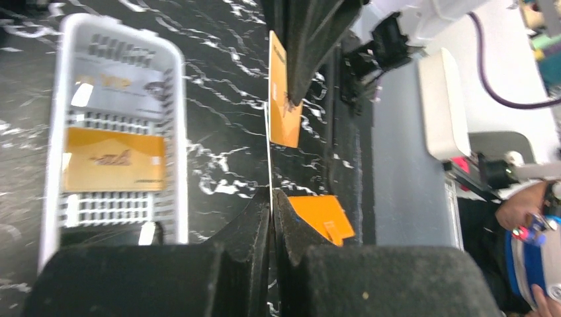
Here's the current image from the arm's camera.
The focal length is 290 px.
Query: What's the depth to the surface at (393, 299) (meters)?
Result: 0.030 meters
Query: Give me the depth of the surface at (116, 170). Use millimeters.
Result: 265 millimeters
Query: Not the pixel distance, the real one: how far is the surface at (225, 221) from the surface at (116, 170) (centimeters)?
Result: 13.6 centimeters
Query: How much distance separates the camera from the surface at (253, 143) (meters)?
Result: 0.401 meters
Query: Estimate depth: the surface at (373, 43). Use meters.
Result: 0.560 meters
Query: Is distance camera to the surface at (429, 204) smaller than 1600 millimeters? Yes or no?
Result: Yes
